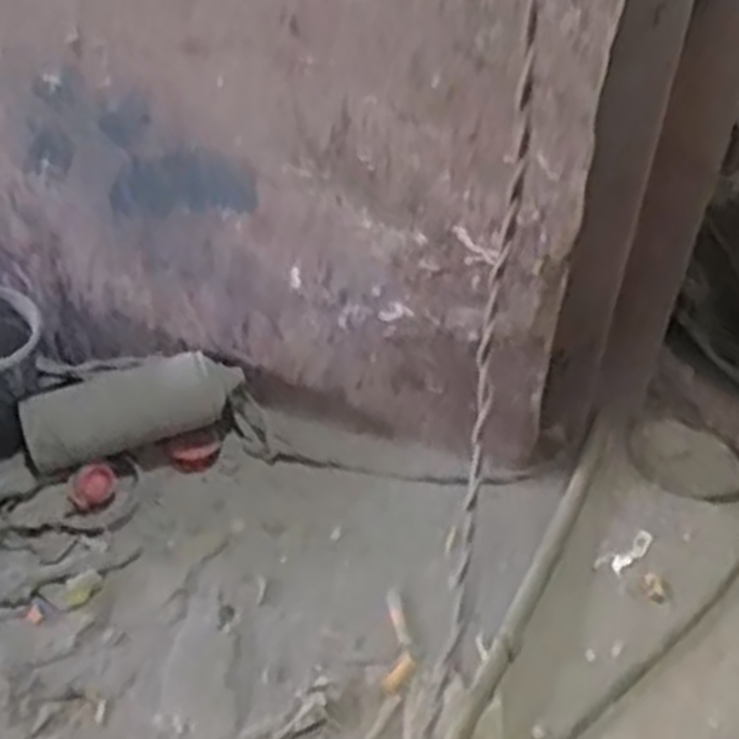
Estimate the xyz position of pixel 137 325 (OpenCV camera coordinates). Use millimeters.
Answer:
(-214, -41, 983)

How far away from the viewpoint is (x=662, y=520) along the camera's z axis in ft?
3.134

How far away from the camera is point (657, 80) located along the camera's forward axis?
71.3 cm

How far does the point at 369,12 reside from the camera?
65.8cm

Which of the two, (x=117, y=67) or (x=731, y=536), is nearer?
(x=117, y=67)

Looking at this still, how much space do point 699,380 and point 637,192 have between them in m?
0.364

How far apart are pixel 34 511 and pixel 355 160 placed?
0.428m

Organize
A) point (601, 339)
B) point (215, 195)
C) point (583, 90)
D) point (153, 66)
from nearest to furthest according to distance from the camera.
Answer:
1. point (583, 90)
2. point (153, 66)
3. point (215, 195)
4. point (601, 339)

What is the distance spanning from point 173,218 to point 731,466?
560 mm

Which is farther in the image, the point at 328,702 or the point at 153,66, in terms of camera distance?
the point at 328,702

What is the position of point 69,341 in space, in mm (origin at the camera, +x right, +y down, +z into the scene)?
(-285, -27, 1010)

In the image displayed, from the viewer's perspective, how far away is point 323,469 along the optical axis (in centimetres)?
97.2

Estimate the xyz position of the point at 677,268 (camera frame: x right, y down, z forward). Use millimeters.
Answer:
(245, -81, 857)

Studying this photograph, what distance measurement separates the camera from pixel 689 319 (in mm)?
1152

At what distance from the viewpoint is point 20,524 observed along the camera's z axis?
0.921 metres

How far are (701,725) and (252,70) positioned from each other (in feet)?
1.945

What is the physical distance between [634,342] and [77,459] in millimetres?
493

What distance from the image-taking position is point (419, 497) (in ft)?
3.103

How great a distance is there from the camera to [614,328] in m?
0.904

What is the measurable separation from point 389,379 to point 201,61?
1.062ft

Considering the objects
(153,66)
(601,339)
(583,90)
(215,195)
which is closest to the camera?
(583,90)

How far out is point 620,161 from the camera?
2.509 feet

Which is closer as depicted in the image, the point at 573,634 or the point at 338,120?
the point at 338,120
